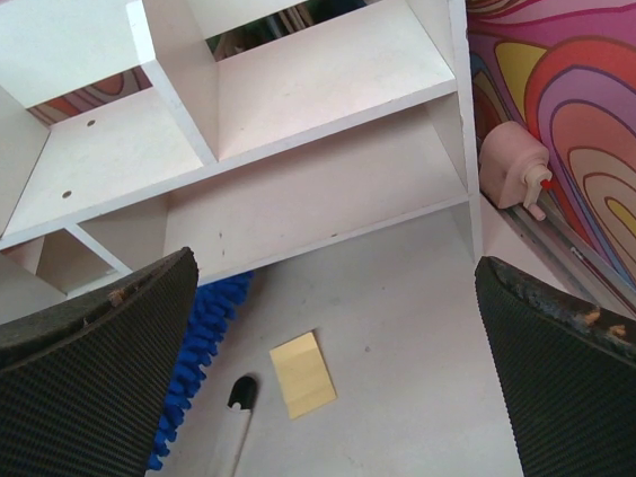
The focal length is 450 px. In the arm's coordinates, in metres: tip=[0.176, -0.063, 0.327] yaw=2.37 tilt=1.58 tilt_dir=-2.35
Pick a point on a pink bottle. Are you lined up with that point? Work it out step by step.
Pink bottle: at (515, 173)
Spot straight below the gripper: (444, 462)
Error right in the image ≈ 0.122 m
Error up in the image ≈ 0.268 m
Image right, in the arm's axes = (cos(yaw), sin(yaw)) = (cos(2.37), sin(2.37)) = (-0.717, 0.697)
Image up, in the arm's axes = (-sin(yaw), cos(yaw)) = (-0.697, -0.717)
Move = error right · image right + error up · image up = 0.122 · (-0.717, 0.697) + 0.268 · (-0.697, -0.717) = (-0.274, -0.107) m
Goal = tip + move = (0.176, -0.063) + (-0.274, -0.107) = (-0.098, -0.170) m
Length of the move = √((-0.274)² + (-0.107)²) = 0.294 m
Lined up (within 0.02 m)? 0.294 ≥ 0.02, so no
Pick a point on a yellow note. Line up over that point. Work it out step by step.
Yellow note: at (308, 389)
Spot straight below the gripper: (444, 462)
Error right in the image ≈ -0.128 m
Error up in the image ≈ 0.072 m
Image right, in the arm's axes = (cos(yaw), sin(yaw)) = (cos(2.37), sin(2.37)) = (-0.717, 0.697)
Image up, in the arm's axes = (-sin(yaw), cos(yaw)) = (-0.697, -0.717)
Move = error right · image right + error up · image up = -0.128 · (-0.717, 0.697) + 0.072 · (-0.697, -0.717) = (0.042, -0.141) m
Goal = tip + move = (0.176, -0.063) + (0.042, -0.141) = (0.218, -0.204) m
Length of the move = √(0.042² + (-0.141)²) = 0.147 m
Already lined up (within 0.02 m)? 0.147 ≥ 0.02, so no
